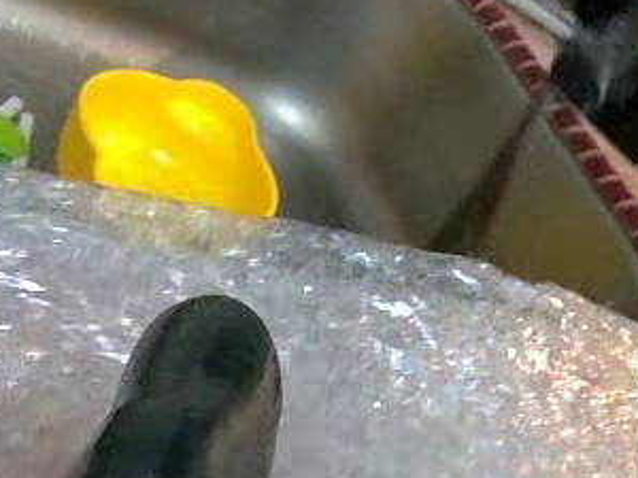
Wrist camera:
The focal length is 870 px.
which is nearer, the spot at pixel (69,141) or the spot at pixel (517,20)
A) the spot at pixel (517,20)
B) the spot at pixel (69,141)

B

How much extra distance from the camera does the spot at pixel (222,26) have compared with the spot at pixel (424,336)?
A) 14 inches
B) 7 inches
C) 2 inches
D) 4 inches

A

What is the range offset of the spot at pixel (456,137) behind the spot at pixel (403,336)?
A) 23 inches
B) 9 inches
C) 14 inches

C

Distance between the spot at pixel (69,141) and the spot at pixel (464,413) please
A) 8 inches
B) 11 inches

B

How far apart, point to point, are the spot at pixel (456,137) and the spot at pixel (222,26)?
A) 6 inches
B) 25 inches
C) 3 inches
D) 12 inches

A

